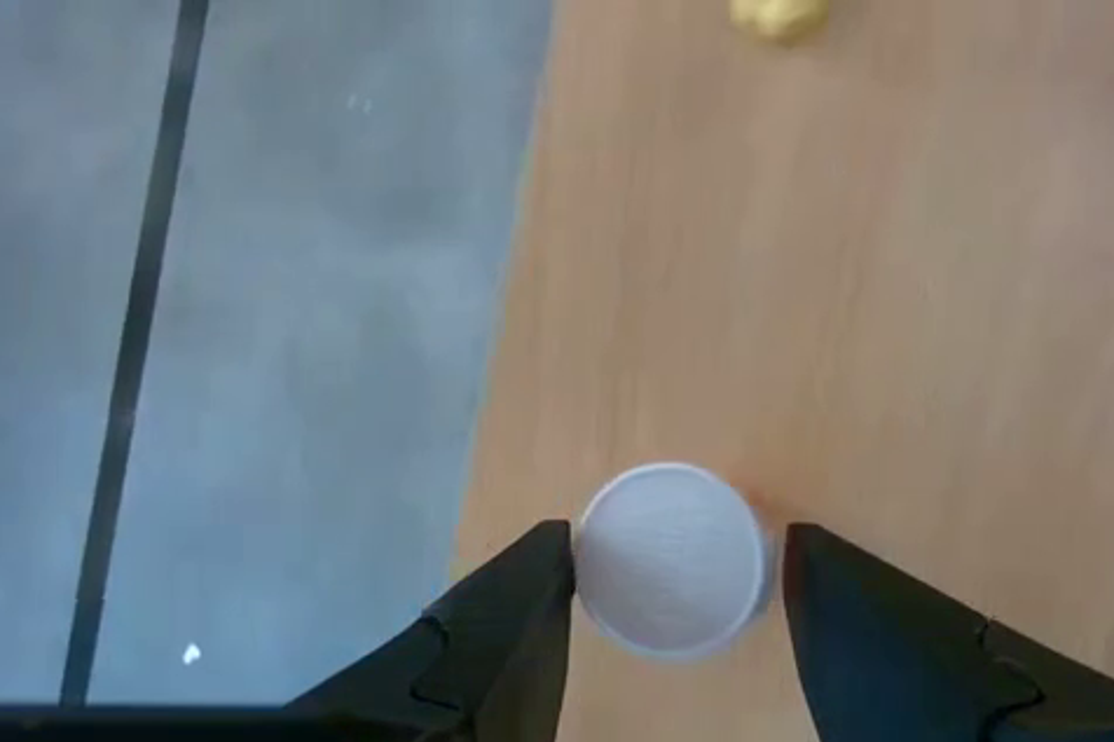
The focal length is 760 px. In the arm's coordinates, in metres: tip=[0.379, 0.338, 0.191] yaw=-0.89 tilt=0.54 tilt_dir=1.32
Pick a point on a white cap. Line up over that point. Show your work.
White cap: at (668, 555)
Spot straight below the gripper: (693, 560)
Gap right in the picture ≈ 0.000 m
Gap up in the picture ≈ 0.001 m
Picture right, in the arm's axes = (cos(yaw), sin(yaw)) = (cos(-0.89), sin(-0.89)) = (0.629, -0.777)
Picture up, in the arm's axes = (-sin(yaw), cos(yaw)) = (0.777, 0.629)
Move = gap right · picture right + gap up · picture up = 0.000 · (0.629, -0.777) + 0.001 · (0.777, 0.629) = (0.001, 0.001) m
Target = tip + move = (0.379, 0.338) + (0.001, 0.001) = (0.380, 0.339) m
Distance to move = √(0.001² + 0.001²) = 0.001 m
Lined up before moving (within 0.02 m)? 0.001 < 0.02, so yes
